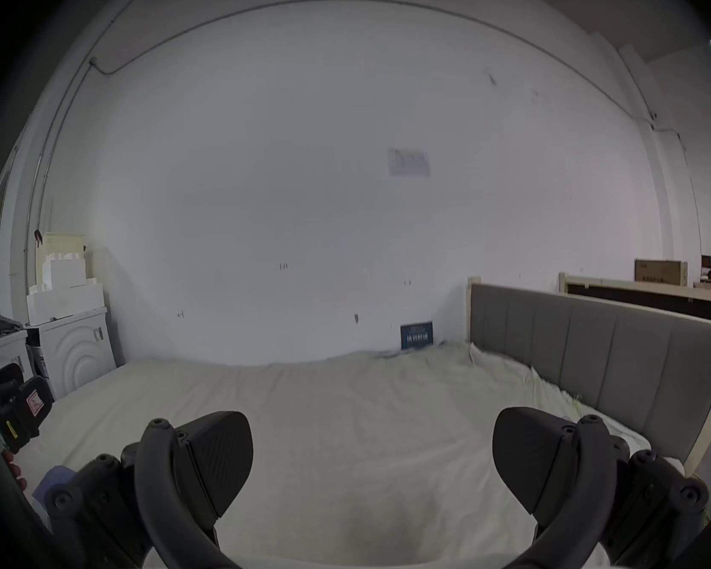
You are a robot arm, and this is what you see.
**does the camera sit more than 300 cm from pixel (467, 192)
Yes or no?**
No.

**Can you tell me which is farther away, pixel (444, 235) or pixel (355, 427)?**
Pixel (444, 235), I'd say.

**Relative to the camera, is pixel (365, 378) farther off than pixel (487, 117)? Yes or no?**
No.

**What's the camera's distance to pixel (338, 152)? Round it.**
I'd estimate 113 cm.

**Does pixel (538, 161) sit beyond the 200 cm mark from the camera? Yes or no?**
No.

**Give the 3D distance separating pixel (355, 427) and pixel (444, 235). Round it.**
Approximately 101 cm.

